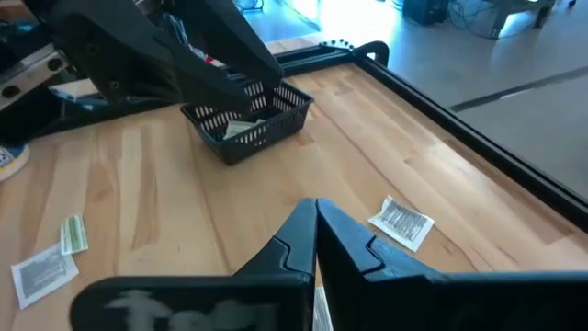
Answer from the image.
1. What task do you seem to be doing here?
Probably picking up packets and putting them in the basket
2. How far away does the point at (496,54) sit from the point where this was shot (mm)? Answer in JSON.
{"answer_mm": 2528}
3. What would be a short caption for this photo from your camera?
Robot grippers over packets on a wooden table
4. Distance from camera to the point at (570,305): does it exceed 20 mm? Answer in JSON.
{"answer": true}
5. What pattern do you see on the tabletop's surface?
Wood grain in light and darker strips
